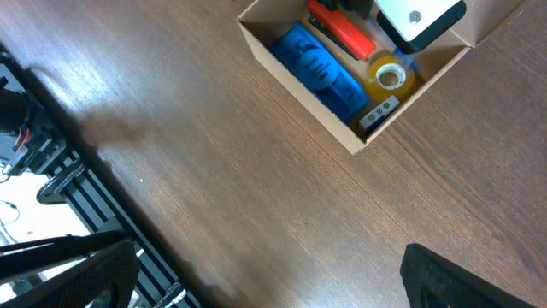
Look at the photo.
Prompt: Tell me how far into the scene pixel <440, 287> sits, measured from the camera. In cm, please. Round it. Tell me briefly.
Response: The camera is separated from pixel <440, 287> by 7 cm.

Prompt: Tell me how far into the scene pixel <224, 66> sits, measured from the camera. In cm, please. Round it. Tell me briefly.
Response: The camera is separated from pixel <224, 66> by 40 cm.

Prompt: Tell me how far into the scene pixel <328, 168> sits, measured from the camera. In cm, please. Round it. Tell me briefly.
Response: The camera is separated from pixel <328, 168> by 37 cm.

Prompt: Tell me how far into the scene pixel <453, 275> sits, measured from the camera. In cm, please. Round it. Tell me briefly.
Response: The camera is separated from pixel <453, 275> by 7 cm.

